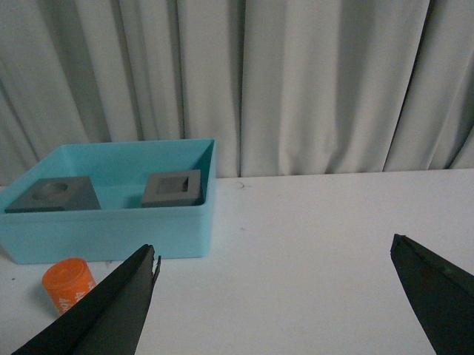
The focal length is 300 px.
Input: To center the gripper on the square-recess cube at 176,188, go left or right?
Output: left
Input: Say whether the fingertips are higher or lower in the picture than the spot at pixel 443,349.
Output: higher
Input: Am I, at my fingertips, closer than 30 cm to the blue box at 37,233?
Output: no
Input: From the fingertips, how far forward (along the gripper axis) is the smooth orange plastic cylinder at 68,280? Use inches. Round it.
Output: 6 in
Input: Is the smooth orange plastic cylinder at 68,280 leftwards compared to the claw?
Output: yes
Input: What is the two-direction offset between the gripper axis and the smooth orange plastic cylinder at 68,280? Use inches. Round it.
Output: 8 in to the left, 7 in down
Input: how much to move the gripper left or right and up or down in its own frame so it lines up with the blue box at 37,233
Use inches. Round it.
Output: 12 in to the left, 8 in down
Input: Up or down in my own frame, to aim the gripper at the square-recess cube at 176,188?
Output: down
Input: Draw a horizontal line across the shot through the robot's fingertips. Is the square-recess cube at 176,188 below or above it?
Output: above
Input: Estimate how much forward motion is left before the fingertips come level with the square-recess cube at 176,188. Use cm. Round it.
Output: 34 cm
